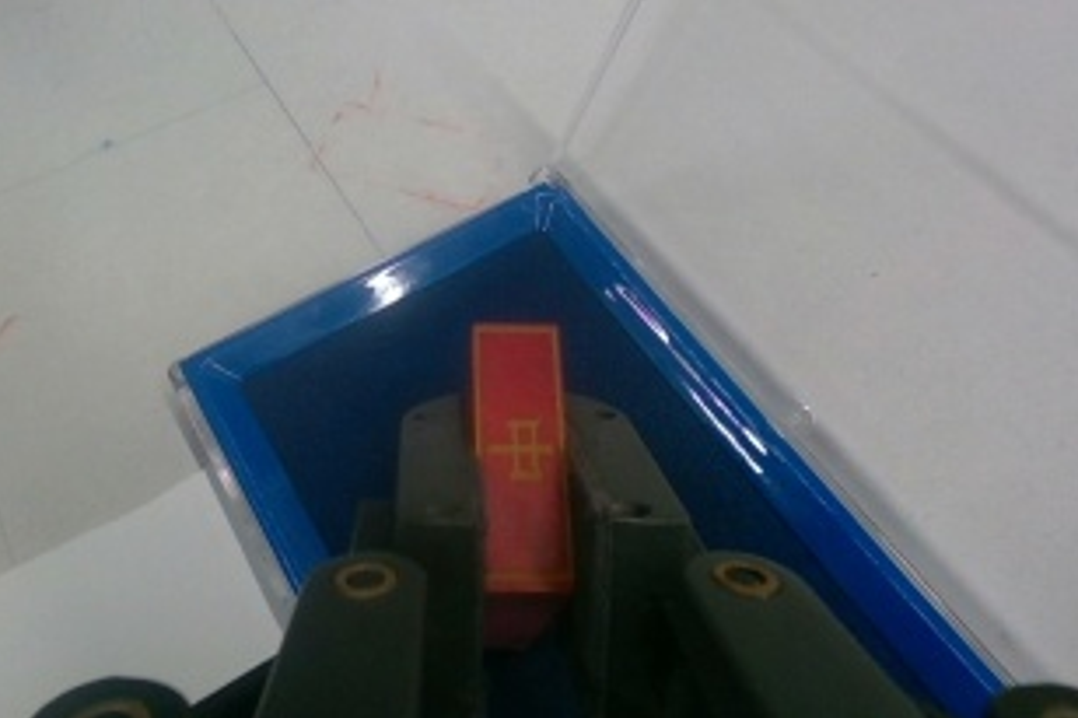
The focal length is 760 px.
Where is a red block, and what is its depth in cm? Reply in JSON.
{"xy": [516, 348], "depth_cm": 9.9}
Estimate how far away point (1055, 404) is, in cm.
14.7
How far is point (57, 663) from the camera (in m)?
0.131
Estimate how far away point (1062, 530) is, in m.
0.136
